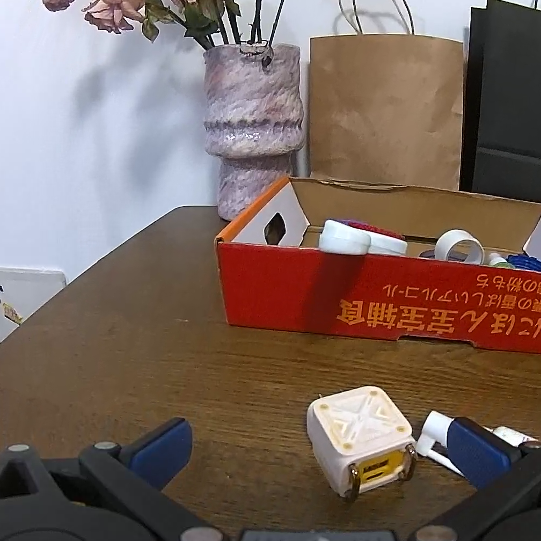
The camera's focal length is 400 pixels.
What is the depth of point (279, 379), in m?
0.257
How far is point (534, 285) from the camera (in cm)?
24.8
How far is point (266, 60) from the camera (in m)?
0.387
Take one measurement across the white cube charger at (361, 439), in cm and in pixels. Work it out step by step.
Real span ≈ 5.0 cm
Endpoints: (344, 391), (379, 486)
Span in pixels = sqrt((379 - 344)^2 + (486 - 391)^2) = 101 px
